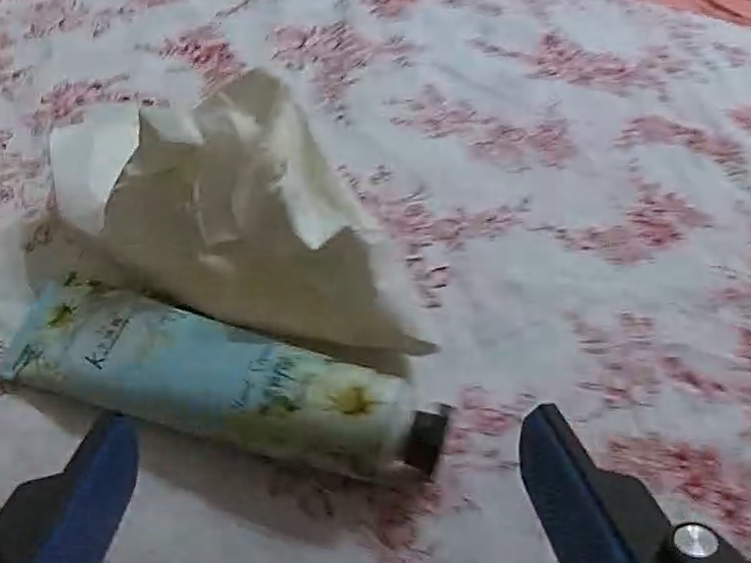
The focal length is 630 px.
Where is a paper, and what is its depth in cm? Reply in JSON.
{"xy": [219, 204], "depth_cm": 14.3}
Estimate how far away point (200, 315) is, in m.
0.151
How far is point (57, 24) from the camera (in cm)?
27.2
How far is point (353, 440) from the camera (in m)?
0.124
